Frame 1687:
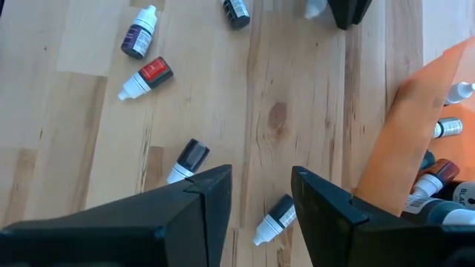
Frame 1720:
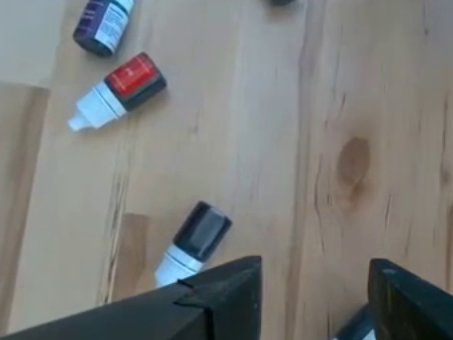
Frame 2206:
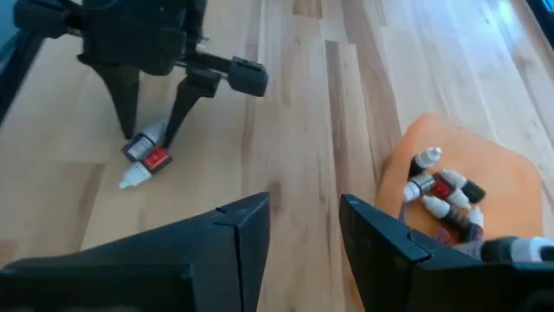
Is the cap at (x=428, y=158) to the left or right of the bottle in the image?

right

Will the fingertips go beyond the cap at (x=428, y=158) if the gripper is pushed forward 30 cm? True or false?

True

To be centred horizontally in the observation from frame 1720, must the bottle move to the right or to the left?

right

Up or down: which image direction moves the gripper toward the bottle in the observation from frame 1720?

up

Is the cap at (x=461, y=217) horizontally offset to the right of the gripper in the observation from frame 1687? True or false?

True

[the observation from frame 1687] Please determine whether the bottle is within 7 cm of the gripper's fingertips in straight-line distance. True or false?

False

